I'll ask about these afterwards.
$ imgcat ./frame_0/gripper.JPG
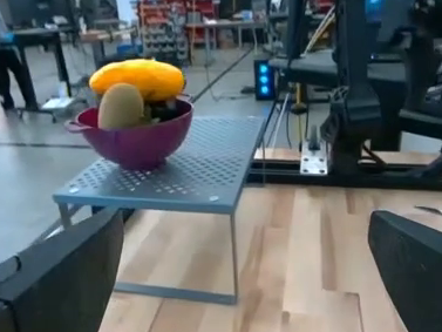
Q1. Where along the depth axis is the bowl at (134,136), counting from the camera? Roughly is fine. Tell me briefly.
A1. The depth is 42 centimeters.

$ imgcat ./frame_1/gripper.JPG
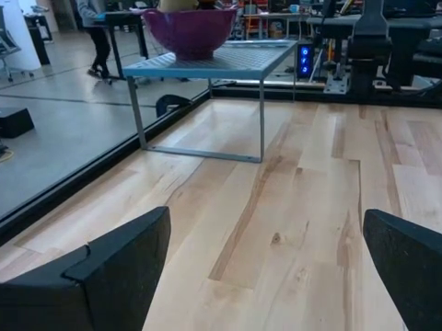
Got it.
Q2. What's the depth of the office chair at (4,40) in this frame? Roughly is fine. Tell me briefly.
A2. Roughly 349 centimeters from the viewpoint.

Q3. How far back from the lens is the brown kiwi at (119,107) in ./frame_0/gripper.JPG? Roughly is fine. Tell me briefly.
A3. The brown kiwi at (119,107) in ./frame_0/gripper.JPG sits about 45 centimeters away.

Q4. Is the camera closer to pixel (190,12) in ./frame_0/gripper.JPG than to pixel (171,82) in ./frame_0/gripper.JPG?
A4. No

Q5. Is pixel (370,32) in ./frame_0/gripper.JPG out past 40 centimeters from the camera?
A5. Yes

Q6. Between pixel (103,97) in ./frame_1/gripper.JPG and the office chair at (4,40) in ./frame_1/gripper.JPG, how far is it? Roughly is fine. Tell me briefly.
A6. That's roughly 156 centimeters.

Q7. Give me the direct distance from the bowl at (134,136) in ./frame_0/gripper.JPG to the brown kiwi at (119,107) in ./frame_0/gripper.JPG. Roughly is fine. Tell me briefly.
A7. My estimate is 6 centimeters.

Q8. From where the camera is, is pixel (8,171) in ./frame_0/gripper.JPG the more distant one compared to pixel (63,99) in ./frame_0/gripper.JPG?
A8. No

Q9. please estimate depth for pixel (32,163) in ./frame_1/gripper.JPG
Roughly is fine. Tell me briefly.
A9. It's about 206 centimeters away.

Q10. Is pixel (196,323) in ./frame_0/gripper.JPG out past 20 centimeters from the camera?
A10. Yes

